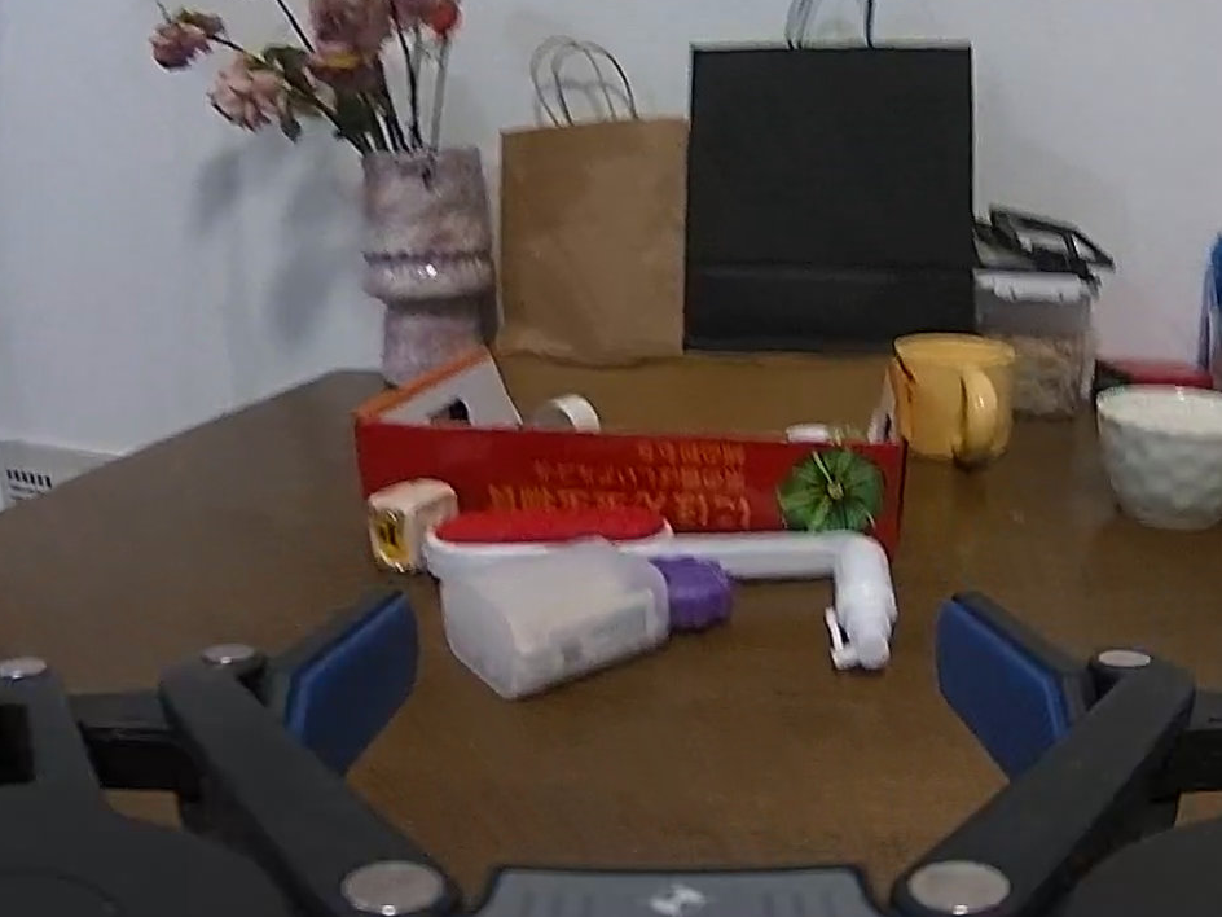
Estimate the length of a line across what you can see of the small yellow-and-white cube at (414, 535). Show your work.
Real span ≈ 5.2 cm
Endpoints: (408, 481), (419, 571)
Apparent span = √((419 − 408)² + (571 − 481)²) = 91 px
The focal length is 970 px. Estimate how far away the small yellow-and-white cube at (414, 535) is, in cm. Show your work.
Depth = focal length × real span / apparent span = 970 × 5.2 / 91 = 55.4 cm
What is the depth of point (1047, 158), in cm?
87.9
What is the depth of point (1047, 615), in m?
0.454
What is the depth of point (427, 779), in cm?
33.6
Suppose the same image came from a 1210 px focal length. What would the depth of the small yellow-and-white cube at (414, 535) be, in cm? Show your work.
Depth = focal length × real span / apparent span = 1210 × 5.2 / 91 = 69.1 cm
